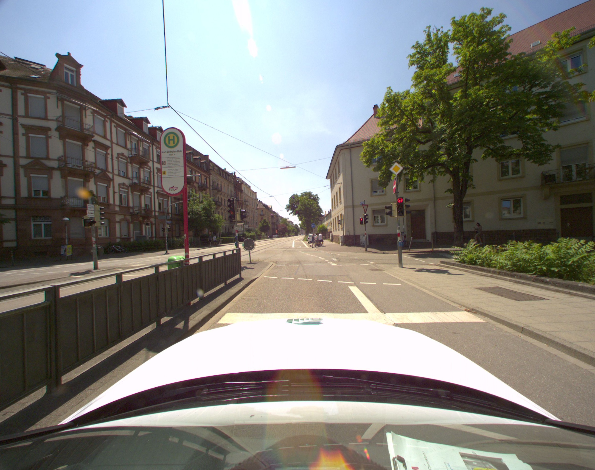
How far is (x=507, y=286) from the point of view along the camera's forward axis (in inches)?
226

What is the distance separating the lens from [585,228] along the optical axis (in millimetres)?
14671

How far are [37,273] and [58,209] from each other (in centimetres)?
1375

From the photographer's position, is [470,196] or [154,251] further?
[154,251]

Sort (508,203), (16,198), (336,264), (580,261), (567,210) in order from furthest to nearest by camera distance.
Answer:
1. (16,198)
2. (508,203)
3. (567,210)
4. (336,264)
5. (580,261)

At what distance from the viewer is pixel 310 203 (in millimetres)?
52502

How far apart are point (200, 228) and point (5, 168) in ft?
63.5

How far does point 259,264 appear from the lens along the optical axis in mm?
11174

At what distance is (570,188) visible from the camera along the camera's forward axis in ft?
48.9

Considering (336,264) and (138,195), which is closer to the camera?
(336,264)

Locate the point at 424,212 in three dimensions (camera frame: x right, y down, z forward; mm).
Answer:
(11483, -1950, 20899)

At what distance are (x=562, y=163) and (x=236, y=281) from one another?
882 inches

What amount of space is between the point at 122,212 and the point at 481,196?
3712 cm

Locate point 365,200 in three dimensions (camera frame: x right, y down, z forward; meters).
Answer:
(6.47, -3.31, 22.48)

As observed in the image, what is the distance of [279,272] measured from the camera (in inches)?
363

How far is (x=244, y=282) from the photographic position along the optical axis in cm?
676

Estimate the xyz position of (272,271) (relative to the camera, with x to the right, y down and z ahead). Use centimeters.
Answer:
(-121, 156, 922)

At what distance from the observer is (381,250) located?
17.7 metres

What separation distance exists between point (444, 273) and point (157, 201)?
37.0m

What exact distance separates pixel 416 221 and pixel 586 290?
691 inches

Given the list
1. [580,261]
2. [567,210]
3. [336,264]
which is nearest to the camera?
[580,261]

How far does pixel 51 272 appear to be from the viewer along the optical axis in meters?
11.1

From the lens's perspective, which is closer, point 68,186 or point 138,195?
point 68,186
